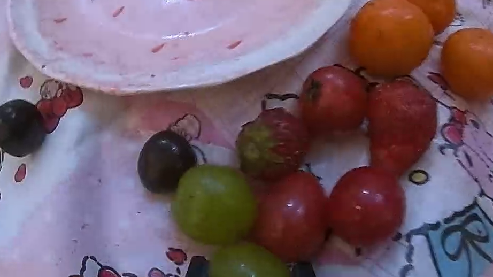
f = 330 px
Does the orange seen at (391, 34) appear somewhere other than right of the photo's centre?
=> no
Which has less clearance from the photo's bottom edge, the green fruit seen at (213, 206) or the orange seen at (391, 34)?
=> the green fruit
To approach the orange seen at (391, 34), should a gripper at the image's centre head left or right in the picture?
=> right
